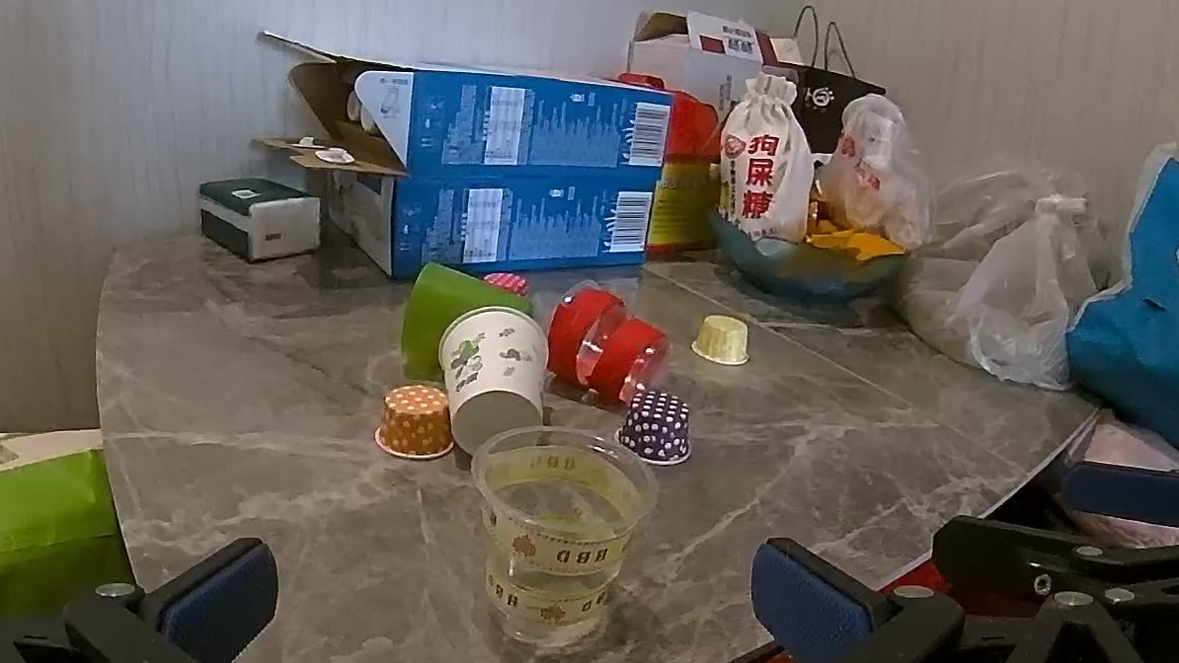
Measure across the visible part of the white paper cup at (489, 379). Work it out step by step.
Real size ≈ 5.9 cm
Edge pixels: (445, 387), (545, 369)
Size in the image = sqrt((545 - 445)^2 + (387 - 369)^2) = 102 px
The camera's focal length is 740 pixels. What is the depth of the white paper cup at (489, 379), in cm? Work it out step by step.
Depth = focal length * real size / size in the image = 740 * 5.9 / 102 = 42.8 cm
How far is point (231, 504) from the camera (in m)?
0.362
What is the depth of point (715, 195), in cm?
88.0
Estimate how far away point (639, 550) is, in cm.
36.2
